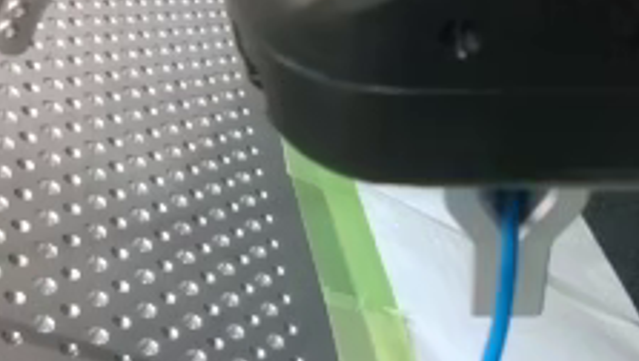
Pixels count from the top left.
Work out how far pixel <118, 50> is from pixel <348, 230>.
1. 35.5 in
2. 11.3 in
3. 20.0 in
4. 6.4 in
4
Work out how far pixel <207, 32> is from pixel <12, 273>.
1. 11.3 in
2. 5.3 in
1
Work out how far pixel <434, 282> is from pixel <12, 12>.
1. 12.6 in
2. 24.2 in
1
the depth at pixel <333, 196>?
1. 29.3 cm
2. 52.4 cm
2
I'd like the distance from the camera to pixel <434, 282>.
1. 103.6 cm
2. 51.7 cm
2
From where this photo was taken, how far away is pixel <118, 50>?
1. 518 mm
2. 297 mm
1
